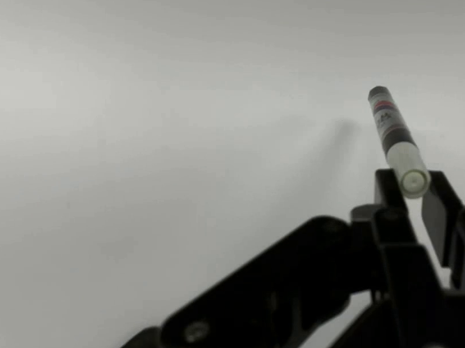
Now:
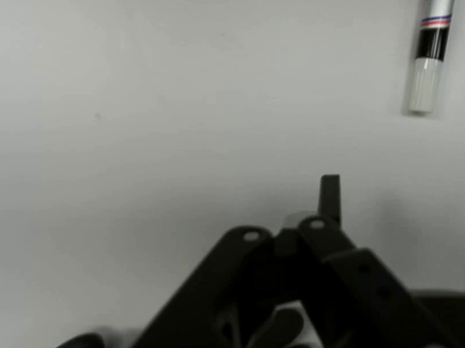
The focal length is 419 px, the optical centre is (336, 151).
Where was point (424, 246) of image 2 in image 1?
hidden
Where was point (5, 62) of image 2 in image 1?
[8, 160]
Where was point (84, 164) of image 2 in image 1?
[52, 234]
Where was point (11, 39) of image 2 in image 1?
[15, 145]
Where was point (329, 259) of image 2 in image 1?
on the gripper
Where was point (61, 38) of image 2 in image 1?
[50, 145]
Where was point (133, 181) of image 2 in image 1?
[87, 248]
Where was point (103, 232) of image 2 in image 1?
[59, 286]
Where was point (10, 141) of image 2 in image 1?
[1, 216]
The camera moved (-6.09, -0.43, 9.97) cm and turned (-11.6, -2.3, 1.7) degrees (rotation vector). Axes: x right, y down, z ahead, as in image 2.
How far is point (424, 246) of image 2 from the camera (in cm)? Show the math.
In image 1: hidden, so can't triangulate
Depth ≈ 23.6 cm
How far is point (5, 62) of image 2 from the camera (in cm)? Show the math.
In image 1: (8, 160)
Lens distortion: small
With the camera's turn undone = (8, 160) rotated by (11.6, 2.3, -1.7) degrees = (29, 85)
Parallax in x = 29 − 5 = 24 px
Pixels from centre = 29 − 336 = -307 px
Depth = (focal length × move right − pixels from centre × move ahead) ÷ parallax = (419 × (-6.09) − (-307) × 9.97) ÷ 24 = (-2551.71 − (-3060.79)) ÷ 24 = 509.08 ÷ 24 = 21.2 cm
